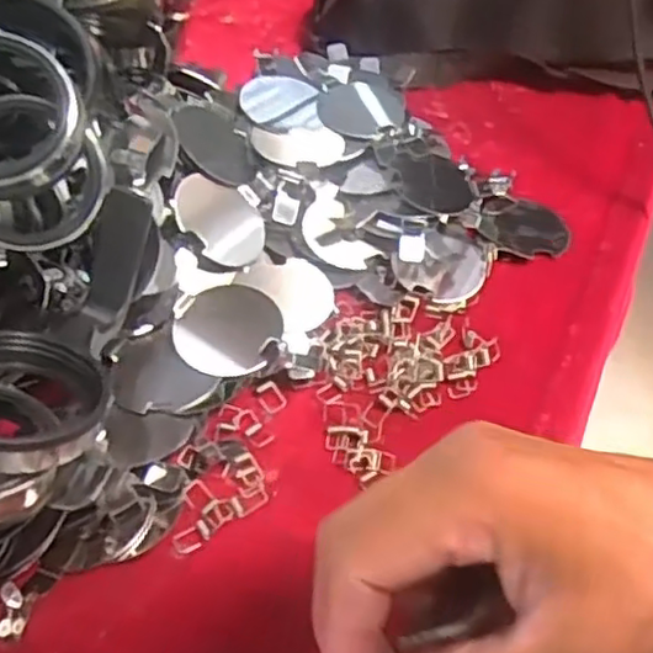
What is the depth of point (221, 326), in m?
0.406
